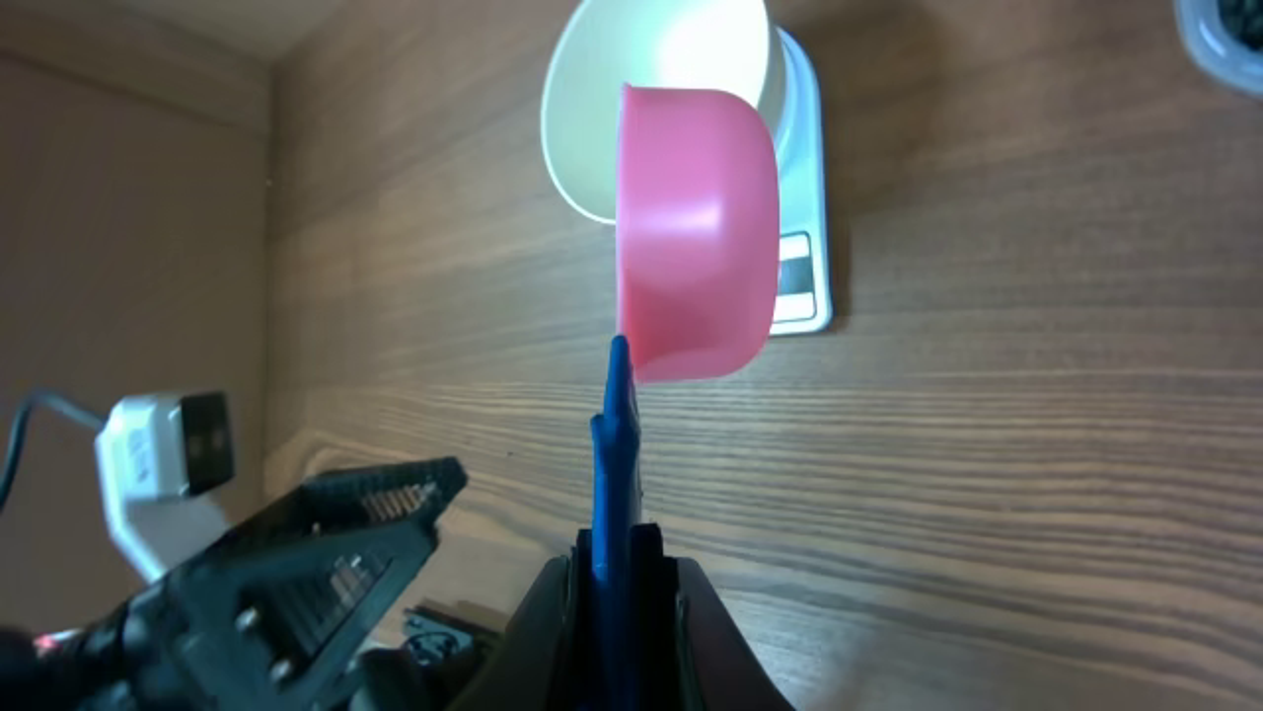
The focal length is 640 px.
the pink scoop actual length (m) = 0.059
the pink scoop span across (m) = 0.033
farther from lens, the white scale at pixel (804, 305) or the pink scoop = white scale
